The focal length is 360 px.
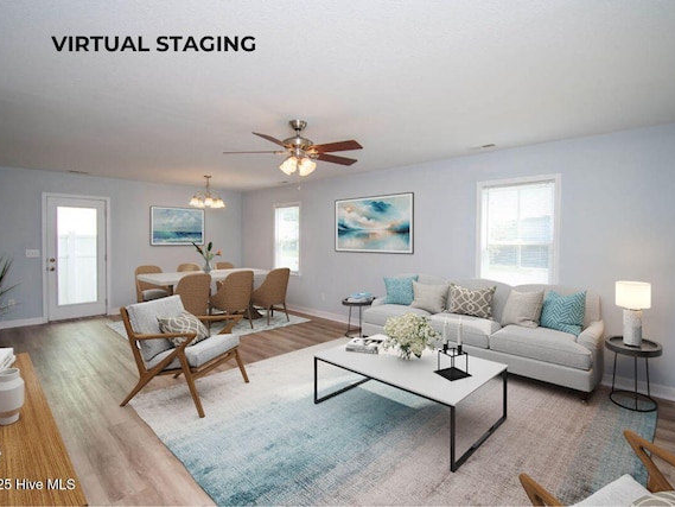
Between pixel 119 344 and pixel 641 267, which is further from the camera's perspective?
pixel 119 344

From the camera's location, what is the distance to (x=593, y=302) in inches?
141

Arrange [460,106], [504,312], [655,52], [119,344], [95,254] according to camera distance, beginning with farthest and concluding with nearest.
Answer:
[95,254]
[119,344]
[504,312]
[460,106]
[655,52]

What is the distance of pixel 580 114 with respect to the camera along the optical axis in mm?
3041

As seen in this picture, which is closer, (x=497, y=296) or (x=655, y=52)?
(x=655, y=52)

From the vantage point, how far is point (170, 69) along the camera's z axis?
233 centimetres

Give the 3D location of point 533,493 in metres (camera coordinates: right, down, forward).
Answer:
(0.72, 0.88, 1.31)

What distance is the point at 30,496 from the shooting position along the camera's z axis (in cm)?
114

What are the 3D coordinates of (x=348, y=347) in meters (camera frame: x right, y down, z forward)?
(0.10, 0.83, 3.21)

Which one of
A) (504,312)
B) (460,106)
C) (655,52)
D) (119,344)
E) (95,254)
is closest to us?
(655,52)

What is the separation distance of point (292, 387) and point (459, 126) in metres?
2.93

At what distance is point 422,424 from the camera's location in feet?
8.88

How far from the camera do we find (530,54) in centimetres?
208

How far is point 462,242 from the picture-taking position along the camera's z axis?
15.3 ft

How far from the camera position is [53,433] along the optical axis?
1535 mm

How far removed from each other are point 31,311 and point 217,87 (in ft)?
18.5

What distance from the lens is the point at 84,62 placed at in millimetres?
2257

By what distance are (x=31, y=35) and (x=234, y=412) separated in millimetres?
2728

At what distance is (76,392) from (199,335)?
4.03ft

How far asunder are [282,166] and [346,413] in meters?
2.10

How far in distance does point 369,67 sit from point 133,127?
253 centimetres

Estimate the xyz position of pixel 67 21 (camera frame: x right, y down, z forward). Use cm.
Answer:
(-136, -116, 185)

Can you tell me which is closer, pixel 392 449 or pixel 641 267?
pixel 392 449
